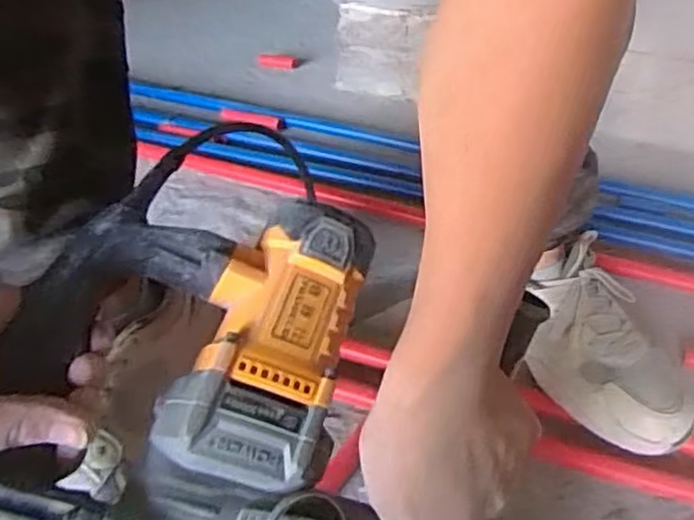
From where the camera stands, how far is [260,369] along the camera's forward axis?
0.437 meters

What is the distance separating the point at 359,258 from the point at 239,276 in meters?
0.083

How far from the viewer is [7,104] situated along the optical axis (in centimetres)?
43.8

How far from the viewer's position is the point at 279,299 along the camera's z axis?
45.7cm

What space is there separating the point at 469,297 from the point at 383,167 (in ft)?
2.051

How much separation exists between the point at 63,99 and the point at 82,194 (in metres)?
0.063

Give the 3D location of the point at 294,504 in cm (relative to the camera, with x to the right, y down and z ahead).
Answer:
(-2.4, 13.9, 41.8)

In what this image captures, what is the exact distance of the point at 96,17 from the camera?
467mm

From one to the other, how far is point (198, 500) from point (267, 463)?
40 mm

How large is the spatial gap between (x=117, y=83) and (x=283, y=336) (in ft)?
0.700

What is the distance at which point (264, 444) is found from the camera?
0.427m

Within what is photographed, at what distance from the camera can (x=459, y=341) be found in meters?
0.321

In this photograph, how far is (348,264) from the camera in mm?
475

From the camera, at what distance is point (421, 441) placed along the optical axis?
1.157 ft

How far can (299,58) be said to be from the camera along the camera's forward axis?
118.0 cm

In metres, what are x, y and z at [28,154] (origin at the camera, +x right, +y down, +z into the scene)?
(-0.192, -0.071, 0.464)

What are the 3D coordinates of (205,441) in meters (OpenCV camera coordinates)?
(-0.073, 0.100, 0.417)

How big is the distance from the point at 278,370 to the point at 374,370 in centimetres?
22.1
